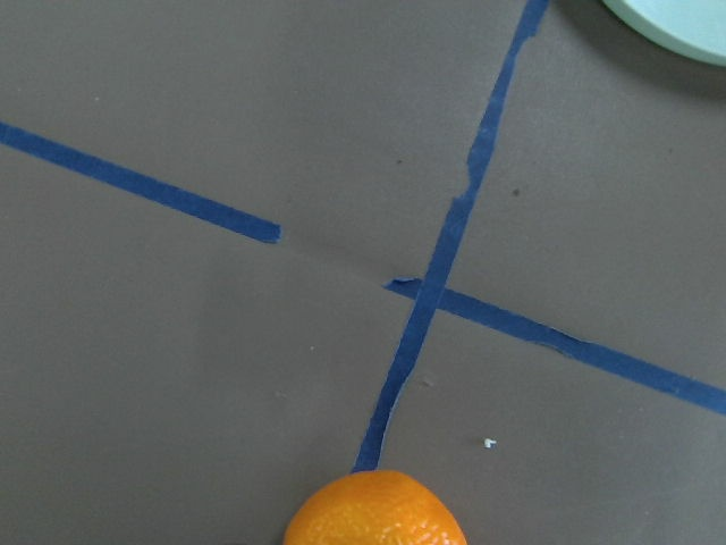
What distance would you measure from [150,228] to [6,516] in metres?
0.136

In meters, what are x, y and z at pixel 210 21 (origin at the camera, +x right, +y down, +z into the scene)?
(-0.074, -0.119, 0.250)

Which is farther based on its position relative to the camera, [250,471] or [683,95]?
[683,95]

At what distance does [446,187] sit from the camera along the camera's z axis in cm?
23.9

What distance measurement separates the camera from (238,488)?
0.730 ft

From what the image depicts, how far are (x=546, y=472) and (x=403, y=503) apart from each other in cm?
7.6

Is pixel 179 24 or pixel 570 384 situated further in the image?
pixel 179 24

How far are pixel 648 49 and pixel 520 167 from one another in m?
0.085

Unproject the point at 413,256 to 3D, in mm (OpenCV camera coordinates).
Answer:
(22, -7, 235)

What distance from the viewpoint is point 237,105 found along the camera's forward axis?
245 millimetres

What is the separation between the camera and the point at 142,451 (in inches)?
8.86

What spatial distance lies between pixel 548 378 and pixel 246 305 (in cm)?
13.6

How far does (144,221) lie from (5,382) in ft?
0.302

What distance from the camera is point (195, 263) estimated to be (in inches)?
9.27

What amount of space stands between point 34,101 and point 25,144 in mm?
21

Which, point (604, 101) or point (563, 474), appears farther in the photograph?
point (604, 101)

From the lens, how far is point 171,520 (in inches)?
8.71

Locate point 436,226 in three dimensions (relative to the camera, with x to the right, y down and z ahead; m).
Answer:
(0.032, -0.020, 0.236)

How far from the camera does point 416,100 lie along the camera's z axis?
9.62 inches

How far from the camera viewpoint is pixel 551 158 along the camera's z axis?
240 mm

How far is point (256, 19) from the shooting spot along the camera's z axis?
0.821ft
